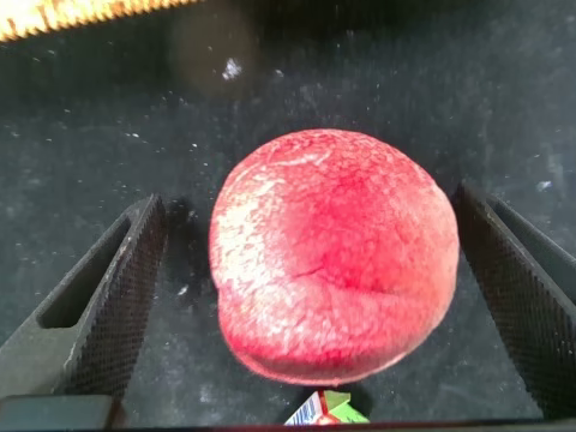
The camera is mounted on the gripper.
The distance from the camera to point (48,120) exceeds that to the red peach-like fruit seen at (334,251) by 0.05 metres.
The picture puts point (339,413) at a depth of 0.15 metres.
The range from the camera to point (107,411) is 0.06 metres.
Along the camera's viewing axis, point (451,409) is 0.17 metres out.
